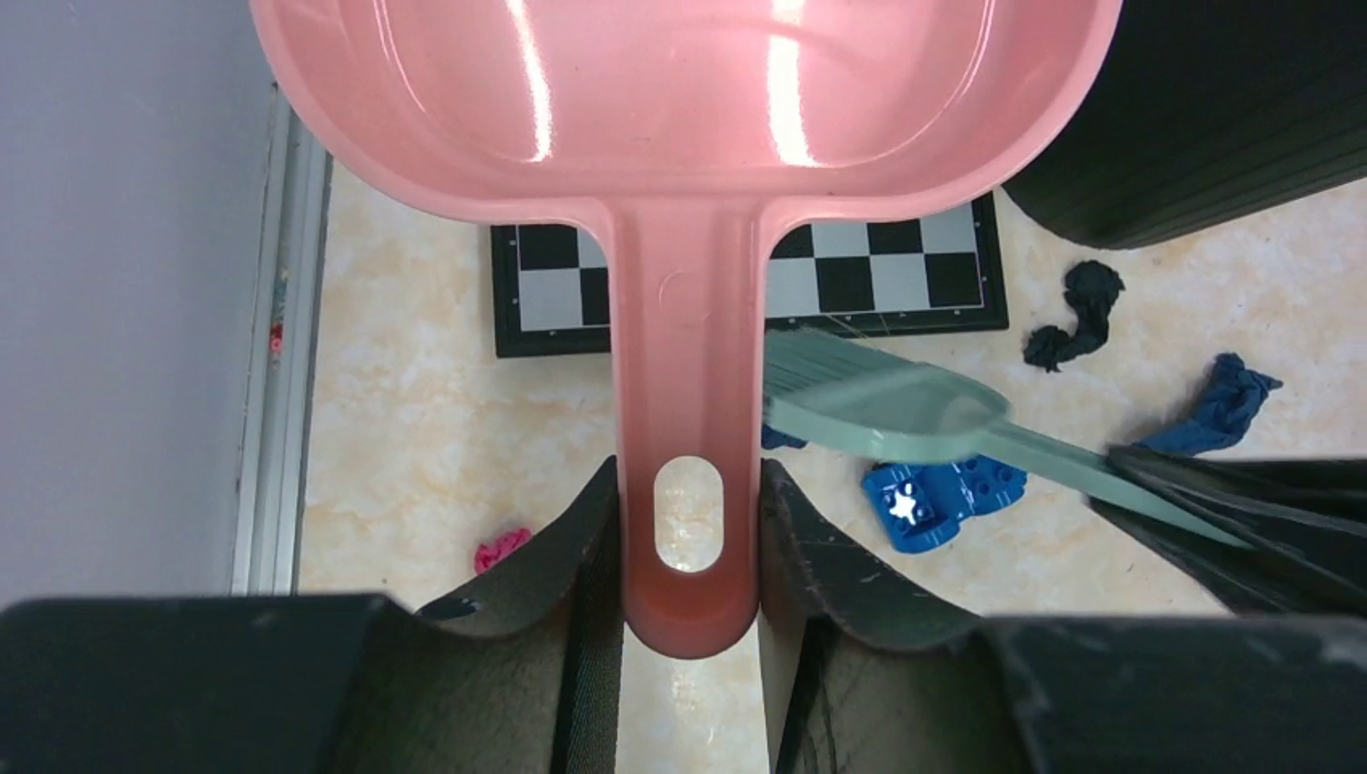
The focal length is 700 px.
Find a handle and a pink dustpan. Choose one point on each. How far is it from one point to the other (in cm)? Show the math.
Handle: at (685, 266), depth: about 12.0 cm
Pink dustpan: at (681, 124), depth: about 14.0 cm
Gap in the image plane: about 3.2 cm
Depth gap = 14.0 - 12.0 = 2.0 cm
Distance = sqrt(gap in the image plane^2 + depth gap^2) = sqrt(3.2^2 + 2.0^2) = 3.8 cm
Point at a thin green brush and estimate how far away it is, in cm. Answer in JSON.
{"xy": [880, 407], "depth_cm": 23.1}
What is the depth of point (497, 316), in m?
0.409
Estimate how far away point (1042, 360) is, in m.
0.455
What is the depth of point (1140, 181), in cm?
37.6
